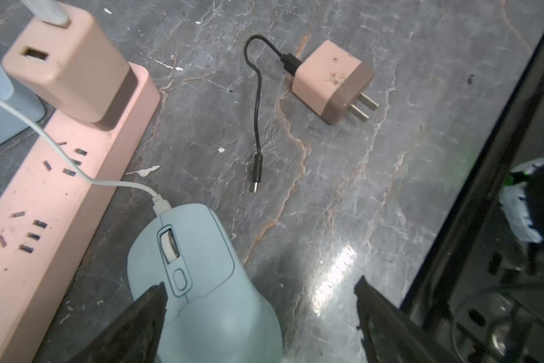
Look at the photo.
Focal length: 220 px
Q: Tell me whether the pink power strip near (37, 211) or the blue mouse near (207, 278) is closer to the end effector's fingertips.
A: the blue mouse
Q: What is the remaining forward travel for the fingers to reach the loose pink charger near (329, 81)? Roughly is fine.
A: 10 centimetres
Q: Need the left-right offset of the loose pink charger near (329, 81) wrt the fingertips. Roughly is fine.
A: right by 5 centimetres
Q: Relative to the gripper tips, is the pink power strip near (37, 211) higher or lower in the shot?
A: higher
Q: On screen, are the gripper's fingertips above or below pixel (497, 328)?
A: above
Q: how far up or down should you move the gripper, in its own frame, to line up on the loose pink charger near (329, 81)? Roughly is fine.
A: up by 7 centimetres
